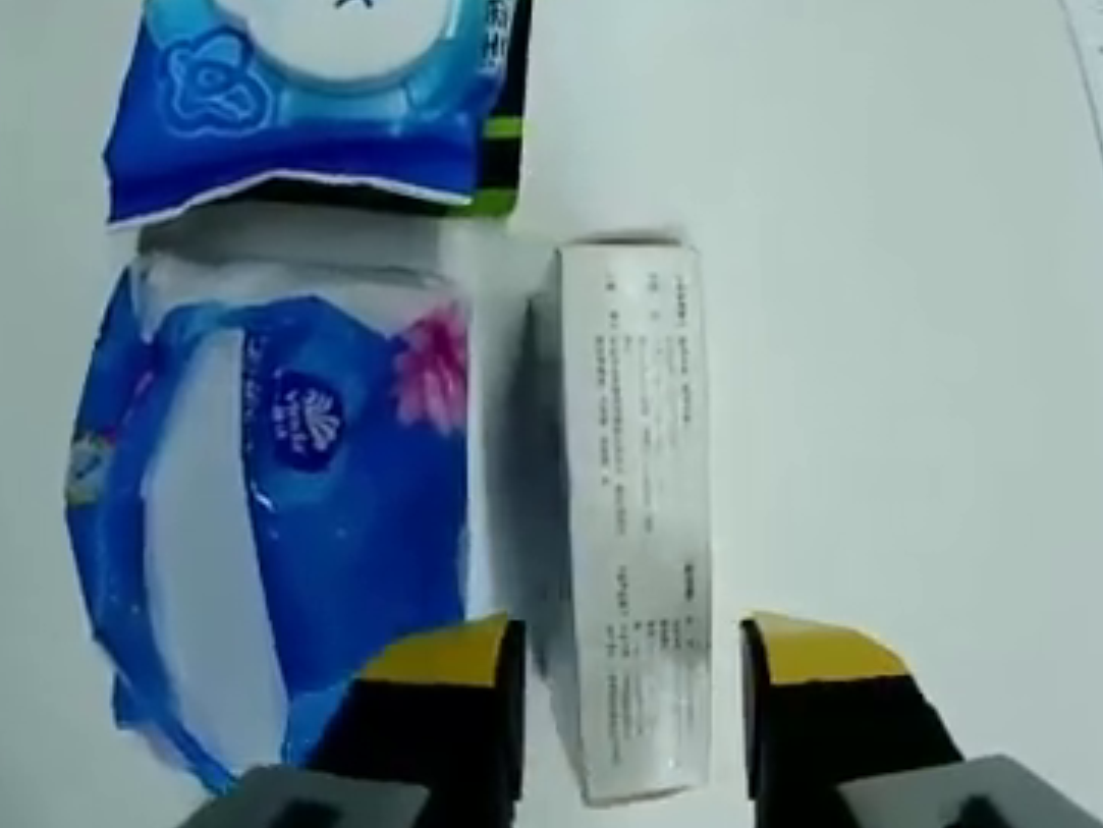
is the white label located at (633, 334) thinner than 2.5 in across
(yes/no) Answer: Yes
